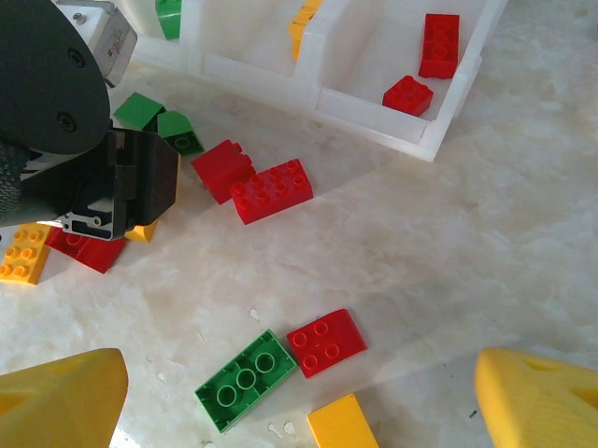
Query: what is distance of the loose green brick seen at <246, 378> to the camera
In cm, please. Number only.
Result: 24.4
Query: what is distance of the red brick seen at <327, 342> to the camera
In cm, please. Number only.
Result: 24.7
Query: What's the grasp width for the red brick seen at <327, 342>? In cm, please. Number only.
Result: 3.1
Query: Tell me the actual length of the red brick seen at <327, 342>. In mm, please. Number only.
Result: 48
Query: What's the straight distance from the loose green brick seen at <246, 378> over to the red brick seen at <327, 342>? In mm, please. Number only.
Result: 59
